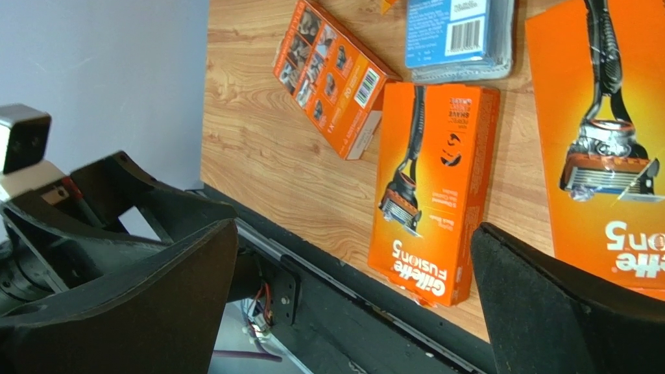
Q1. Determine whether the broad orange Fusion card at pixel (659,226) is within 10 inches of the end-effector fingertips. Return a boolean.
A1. True

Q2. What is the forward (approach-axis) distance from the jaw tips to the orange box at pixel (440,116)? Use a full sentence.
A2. Along where the gripper points, the separation between its tips and the orange box at pixel (440,116) is 17.1 centimetres.

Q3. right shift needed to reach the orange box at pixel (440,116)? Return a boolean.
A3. True

